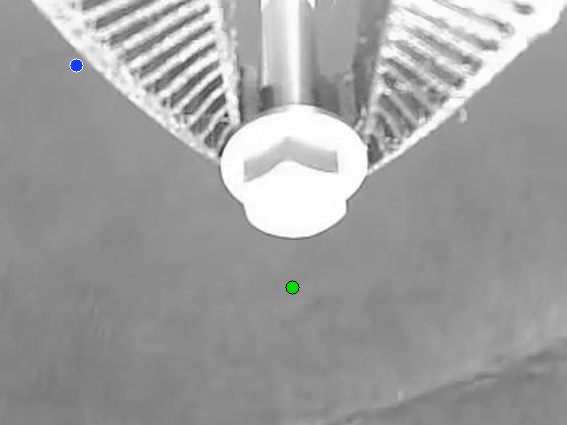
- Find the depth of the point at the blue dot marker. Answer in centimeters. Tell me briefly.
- Estimated at 30.7 cm.
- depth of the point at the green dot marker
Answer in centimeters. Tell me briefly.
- Its depth is about 29.3 cm.
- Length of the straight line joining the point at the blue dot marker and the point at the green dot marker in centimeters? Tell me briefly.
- My estimate is 13.0 cm.
